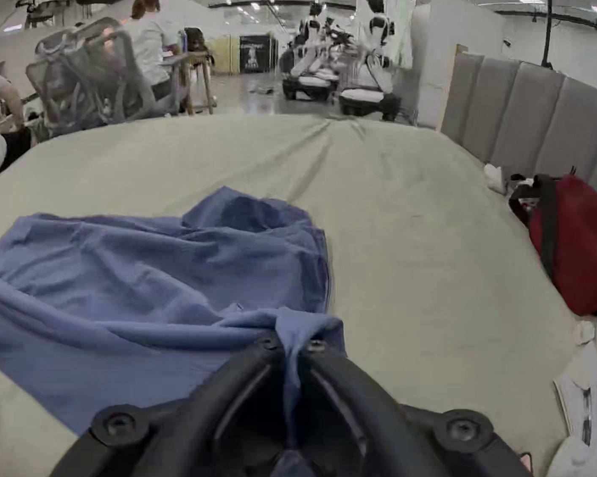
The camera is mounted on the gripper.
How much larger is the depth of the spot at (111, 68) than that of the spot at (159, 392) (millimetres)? 637 millimetres
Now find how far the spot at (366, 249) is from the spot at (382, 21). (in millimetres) 2766 millimetres
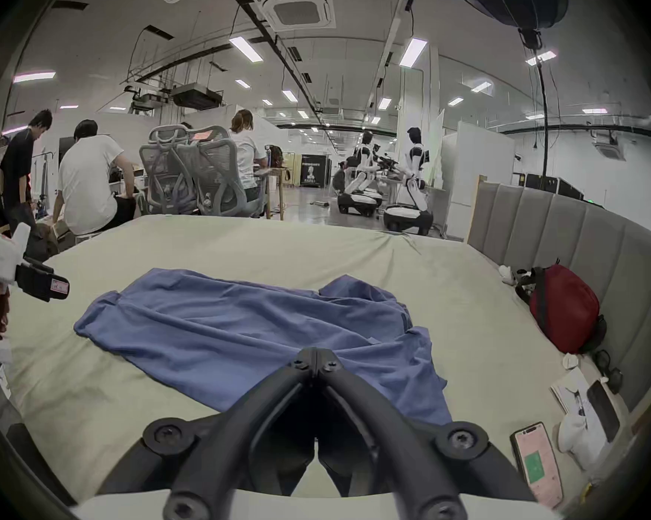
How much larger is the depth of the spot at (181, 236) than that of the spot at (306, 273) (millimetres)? 190 millimetres
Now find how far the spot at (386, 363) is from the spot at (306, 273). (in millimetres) 332 millimetres
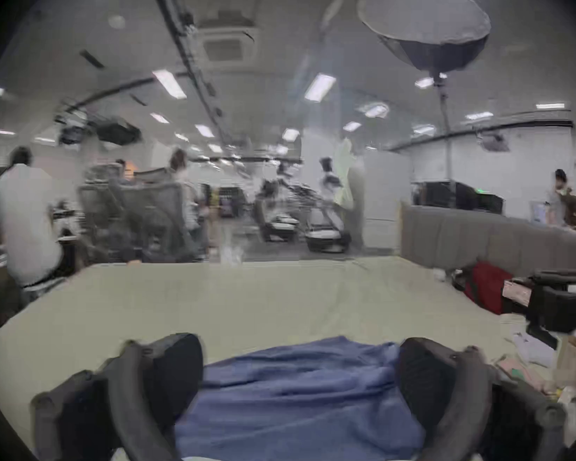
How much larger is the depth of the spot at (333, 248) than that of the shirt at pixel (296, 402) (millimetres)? 2833 millimetres
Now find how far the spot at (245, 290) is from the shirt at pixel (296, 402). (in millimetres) 505 millimetres
